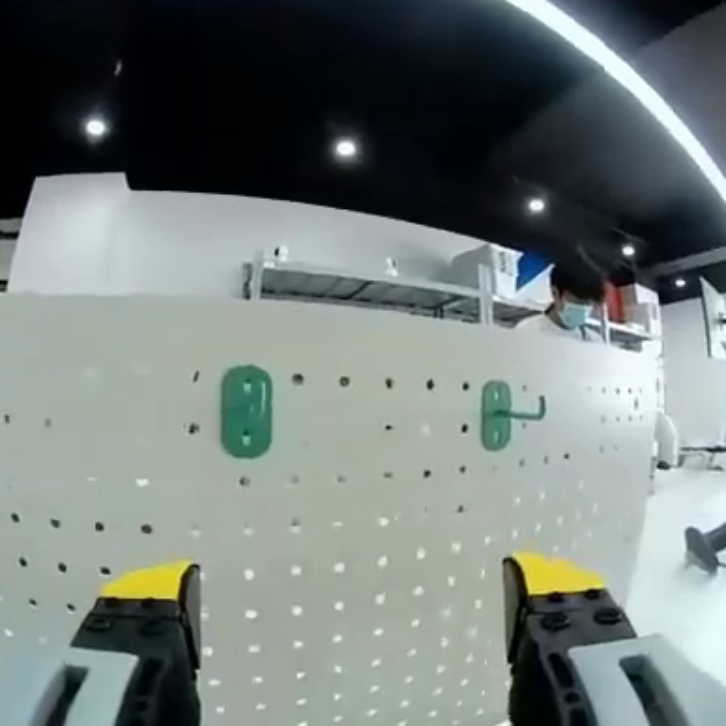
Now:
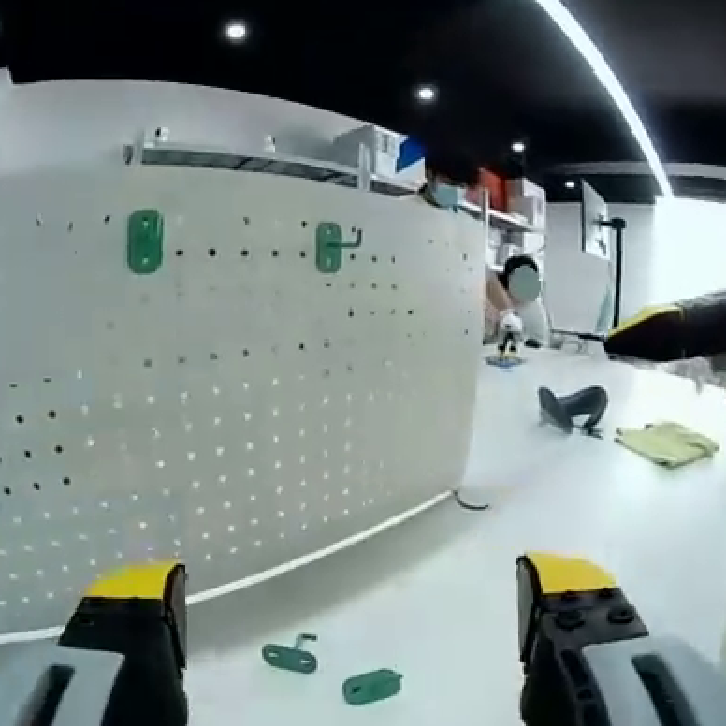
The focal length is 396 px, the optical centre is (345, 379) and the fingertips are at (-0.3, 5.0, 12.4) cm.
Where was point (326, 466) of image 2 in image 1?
[471, 647]
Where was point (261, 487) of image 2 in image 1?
[386, 677]
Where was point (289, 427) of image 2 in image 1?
[432, 607]
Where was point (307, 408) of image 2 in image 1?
[458, 584]
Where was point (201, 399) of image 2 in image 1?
[317, 578]
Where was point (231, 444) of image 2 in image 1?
[353, 631]
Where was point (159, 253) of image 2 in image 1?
[272, 427]
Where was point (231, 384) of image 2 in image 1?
[359, 562]
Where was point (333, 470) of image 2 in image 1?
[480, 650]
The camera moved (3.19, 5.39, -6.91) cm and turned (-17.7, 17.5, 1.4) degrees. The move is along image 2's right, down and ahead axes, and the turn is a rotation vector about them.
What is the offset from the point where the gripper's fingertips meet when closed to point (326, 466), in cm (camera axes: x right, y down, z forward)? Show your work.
Match in image 1: (471, 647)
Lens distortion: too large to triangulate
Estimated depth ~ 37.8 cm
Right of the camera = (x - centre x) * depth / focal length = (326 - 345) * 37.8 / 396 = -1.8 cm
Down from the camera = (y - centre y) * depth / focal length = (466 - 379) * 37.8 / 396 = 8.3 cm
Offset = (right, down, depth) - fingertips = (-1.8, 8.3, 37.8) - (-0.3, 5.0, 12.4) = (-1.5, 3.3, 25.4) cm
If I closed now, would that point be between the fingertips? no
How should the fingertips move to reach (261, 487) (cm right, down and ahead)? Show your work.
Match in image 1: (386, 677)
Lens distortion: too large to triangulate
Estimated depth ~ 33.7 cm
Right of the camera ~ -7.5 cm
Down from the camera ~ 9.5 cm
Offset = (right, down, depth) - fingertips = (-7.5, 9.5, 33.7) - (-0.3, 5.0, 12.4) = (-7.2, 4.5, 21.3) cm
If I closed now, would that point be between the fingertips? no
